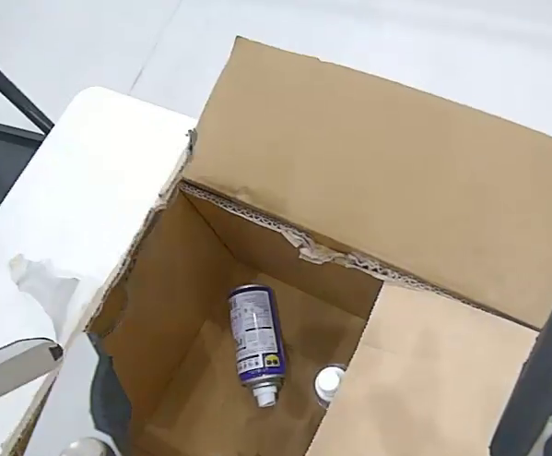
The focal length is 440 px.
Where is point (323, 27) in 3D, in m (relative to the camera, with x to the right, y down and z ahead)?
(0.150, -0.624, 1.469)

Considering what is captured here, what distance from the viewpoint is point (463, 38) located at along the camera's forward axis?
4.432ft

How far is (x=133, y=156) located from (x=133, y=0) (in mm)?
1296

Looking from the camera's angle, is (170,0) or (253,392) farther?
(170,0)

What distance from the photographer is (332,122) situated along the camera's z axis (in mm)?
344

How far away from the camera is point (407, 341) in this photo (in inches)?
10.76

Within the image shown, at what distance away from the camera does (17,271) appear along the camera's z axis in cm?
58.1

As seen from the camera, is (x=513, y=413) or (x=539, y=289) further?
(x=539, y=289)

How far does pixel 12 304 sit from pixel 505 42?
1410 millimetres

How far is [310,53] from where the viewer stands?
1.44 meters

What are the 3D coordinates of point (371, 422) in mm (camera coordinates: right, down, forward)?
(57, 122, 258)

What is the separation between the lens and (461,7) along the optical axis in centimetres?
140.4

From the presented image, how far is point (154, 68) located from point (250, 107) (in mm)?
1263

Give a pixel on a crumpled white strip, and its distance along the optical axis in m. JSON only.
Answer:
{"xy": [41, 278], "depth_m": 0.569}

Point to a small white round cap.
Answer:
(326, 382)

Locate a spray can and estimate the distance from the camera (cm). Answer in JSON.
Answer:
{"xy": [257, 343], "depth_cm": 42.2}

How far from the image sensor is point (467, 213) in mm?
294

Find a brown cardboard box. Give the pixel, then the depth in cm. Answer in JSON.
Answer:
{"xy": [407, 169], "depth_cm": 31.6}

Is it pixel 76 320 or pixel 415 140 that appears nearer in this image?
pixel 415 140

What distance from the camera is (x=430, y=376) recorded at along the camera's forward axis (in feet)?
0.86

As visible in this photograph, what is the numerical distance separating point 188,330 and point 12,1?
1.84 metres
